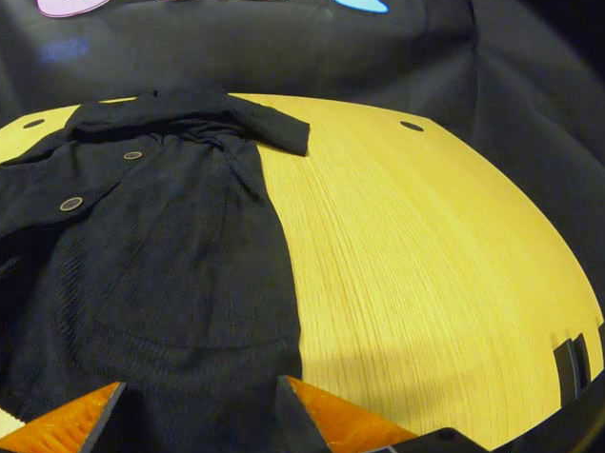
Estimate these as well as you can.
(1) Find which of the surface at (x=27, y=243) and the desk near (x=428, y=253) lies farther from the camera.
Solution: the desk near (x=428, y=253)
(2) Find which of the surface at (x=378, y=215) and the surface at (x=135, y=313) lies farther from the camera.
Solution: the surface at (x=378, y=215)
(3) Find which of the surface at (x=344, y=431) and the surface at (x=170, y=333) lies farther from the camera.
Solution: the surface at (x=170, y=333)
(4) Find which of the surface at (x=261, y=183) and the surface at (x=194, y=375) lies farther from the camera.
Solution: the surface at (x=261, y=183)
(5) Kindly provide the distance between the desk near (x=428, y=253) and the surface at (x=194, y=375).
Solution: 0.218 meters
